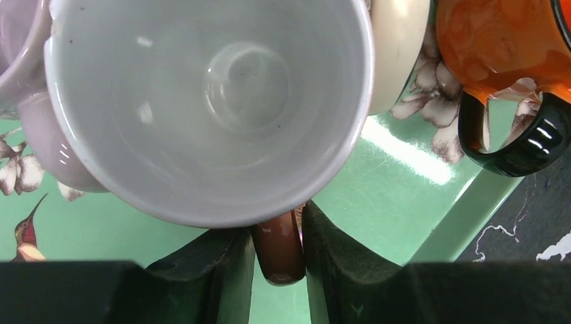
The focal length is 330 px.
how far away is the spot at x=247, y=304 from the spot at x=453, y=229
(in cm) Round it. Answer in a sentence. Measured point to point, the spot at x=453, y=229 and the spot at x=247, y=304 are 13 cm apart.
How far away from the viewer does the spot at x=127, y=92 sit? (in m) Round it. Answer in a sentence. From where the picture was taken, the spot at x=127, y=92 is about 0.10 m away.
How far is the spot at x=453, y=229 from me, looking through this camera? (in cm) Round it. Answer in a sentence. The distance from the camera to the spot at x=453, y=229 is 18 cm.
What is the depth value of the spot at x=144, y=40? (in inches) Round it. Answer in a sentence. The spot at x=144, y=40 is at a depth of 4 in.
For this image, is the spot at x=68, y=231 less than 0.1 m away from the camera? no
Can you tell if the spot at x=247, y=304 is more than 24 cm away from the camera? no
